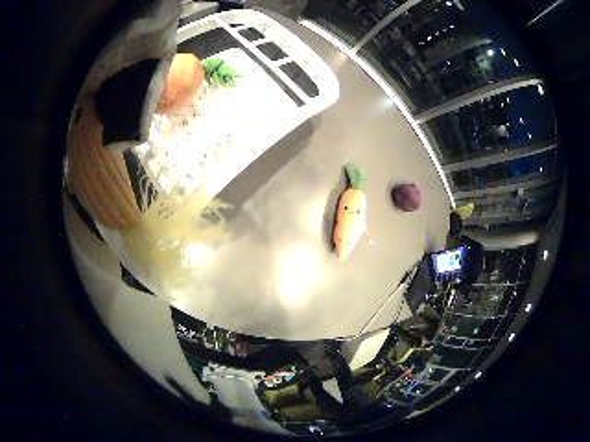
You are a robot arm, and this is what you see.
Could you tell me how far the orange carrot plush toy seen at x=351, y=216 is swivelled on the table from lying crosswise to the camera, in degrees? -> 72
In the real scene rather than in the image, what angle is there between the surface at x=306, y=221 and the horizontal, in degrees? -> 0
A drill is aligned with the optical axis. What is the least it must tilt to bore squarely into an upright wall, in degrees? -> 69
